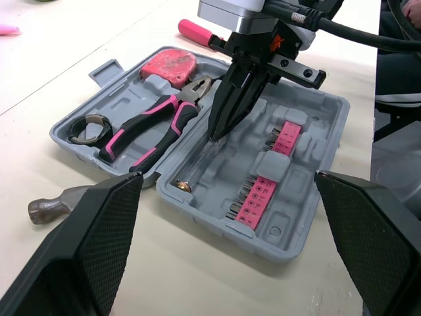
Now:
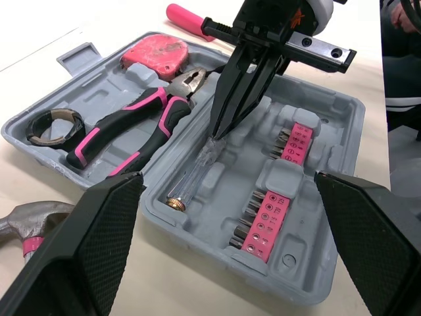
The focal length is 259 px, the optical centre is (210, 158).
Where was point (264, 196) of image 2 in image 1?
[255, 180]
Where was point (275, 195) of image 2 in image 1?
[264, 180]
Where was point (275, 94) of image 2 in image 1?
[272, 96]
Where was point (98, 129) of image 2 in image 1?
[122, 130]
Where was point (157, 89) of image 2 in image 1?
[170, 96]
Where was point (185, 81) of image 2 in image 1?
[193, 88]
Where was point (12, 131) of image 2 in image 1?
[57, 133]
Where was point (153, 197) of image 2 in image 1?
[166, 181]
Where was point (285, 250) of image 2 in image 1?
[272, 223]
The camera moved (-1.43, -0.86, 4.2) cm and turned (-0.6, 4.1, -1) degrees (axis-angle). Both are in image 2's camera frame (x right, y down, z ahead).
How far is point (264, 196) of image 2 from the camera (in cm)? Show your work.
Same point in image 1: (255, 180)
Lens distortion: small
Corrected for the turn = (255, 180) rotated by (0.6, -4.1, 1) degrees = (236, 178)
Shift in x = 236 - 264 = -28 px
Pixels from centre = 236 - 210 = 26 px
Depth = (focal length * move right - pixels from centre * move ahead) / shift = (259 * (-1.43) - 26 * 4.2) / (-28) = (-370.37 - 109.2) / (-28) = -479.57 / (-28) = 17.1 cm
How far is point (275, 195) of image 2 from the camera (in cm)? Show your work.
Same point in image 1: (264, 180)
Lens distortion: small
Corrected for the turn = (264, 180) rotated by (0.6, -4.1, 1) degrees = (245, 178)
Shift in x = 245 - 275 = -30 px
Pixels from centre = 245 - 210 = 35 px
Depth = (focal length * move right - pixels from centre * move ahead) / shift = (259 * (-1.43) - 35 * 4.2) / (-30) = (-370.37 - 147) / (-30) = -517.37 / (-30) = 17.2 cm
